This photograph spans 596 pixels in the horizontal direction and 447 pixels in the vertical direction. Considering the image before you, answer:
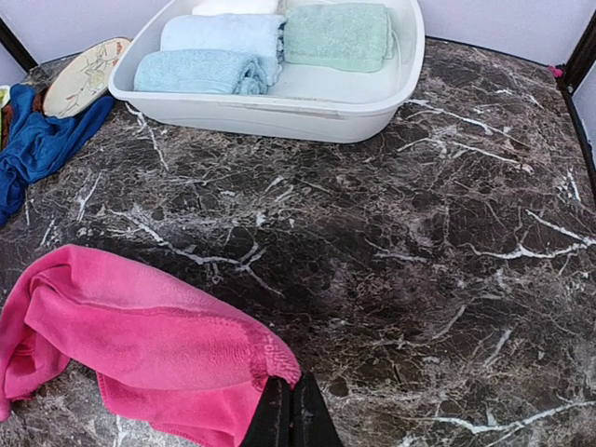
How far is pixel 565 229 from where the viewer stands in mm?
256

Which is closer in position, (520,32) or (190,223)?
(190,223)

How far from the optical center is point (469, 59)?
36.5 cm

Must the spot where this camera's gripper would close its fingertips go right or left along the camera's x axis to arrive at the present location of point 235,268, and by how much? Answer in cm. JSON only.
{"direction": "left", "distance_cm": 5.0}

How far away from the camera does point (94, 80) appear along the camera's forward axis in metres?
0.44

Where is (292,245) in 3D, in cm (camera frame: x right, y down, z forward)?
(0.3, 1.9, 29.2)

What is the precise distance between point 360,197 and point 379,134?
3.22 inches

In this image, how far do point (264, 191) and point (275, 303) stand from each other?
11.2 cm

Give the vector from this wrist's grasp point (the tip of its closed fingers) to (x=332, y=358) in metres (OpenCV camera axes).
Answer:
(0.036, 0.059, 0.154)

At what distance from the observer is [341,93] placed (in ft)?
1.16

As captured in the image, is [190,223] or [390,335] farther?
[190,223]

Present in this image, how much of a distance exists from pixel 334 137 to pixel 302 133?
3.3 centimetres

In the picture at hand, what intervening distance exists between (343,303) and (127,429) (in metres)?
0.24

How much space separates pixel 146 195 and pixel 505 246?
0.38 m

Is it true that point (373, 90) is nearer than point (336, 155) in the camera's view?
No

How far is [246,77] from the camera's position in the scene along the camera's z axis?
30.8cm

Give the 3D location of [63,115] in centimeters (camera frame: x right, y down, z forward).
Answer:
(-36.5, -17.7, 40.7)

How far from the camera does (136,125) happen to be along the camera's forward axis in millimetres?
386

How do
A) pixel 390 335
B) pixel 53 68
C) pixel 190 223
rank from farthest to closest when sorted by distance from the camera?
pixel 53 68, pixel 190 223, pixel 390 335

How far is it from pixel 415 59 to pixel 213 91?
202 millimetres

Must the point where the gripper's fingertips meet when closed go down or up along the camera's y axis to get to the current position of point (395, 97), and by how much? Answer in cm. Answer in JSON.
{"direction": "up", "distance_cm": 15.9}

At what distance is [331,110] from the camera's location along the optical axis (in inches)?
9.76

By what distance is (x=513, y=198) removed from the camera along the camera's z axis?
279 millimetres

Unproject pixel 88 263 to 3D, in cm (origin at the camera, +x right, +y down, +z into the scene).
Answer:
(-20.7, 4.0, 28.4)

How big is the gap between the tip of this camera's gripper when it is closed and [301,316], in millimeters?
174

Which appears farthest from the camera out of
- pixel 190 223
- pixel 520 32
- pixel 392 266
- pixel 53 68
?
pixel 53 68

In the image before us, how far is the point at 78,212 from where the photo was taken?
13.49 inches
